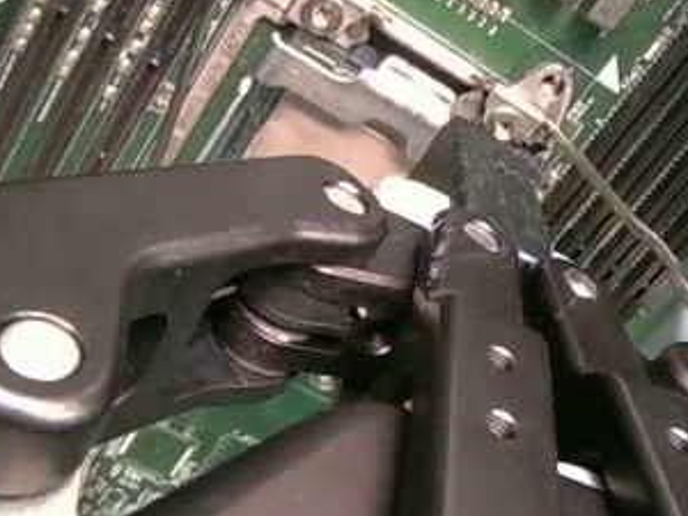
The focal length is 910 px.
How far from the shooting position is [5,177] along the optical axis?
207 mm

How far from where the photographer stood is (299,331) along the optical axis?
4.48 inches

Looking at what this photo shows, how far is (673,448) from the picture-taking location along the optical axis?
0.09 metres

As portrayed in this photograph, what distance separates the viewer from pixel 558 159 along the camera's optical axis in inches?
8.08

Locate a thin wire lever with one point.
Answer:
(629, 219)

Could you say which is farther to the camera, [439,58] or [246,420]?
[246,420]

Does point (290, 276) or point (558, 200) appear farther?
point (558, 200)

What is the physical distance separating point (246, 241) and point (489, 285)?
0.106 feet

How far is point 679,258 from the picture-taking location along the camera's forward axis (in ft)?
0.71

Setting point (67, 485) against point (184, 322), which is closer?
point (67, 485)

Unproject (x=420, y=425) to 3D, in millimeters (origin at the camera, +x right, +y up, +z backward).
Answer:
(7, -15, -83)

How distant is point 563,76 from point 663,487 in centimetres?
12.7

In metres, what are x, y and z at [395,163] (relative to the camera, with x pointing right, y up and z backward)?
(0.011, 0.021, -0.197)

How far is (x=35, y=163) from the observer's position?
20.4cm

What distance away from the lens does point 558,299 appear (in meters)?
0.12

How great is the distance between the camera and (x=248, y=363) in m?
0.12

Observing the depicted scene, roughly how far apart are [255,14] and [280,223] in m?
0.10
